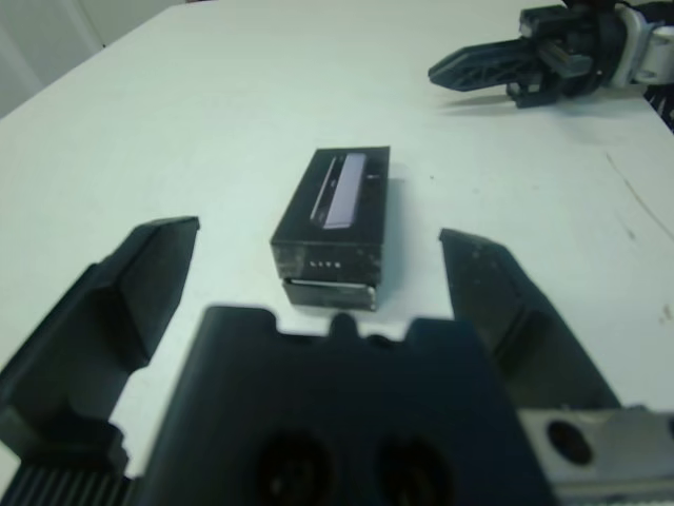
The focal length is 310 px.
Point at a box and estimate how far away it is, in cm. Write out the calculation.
Location: (329, 236)
Edge pixels: (279, 222), (383, 229)
Apparent size = √((383 - 279)² + (229 - 222)²) = 104 px
True size ≈ 5.3 cm
Depth = focal length · true size / apparent size = 310 · 5.3 / 104 = 15.8 cm
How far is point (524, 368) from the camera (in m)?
0.073
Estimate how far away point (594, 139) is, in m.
0.231
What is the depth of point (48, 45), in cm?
200.9
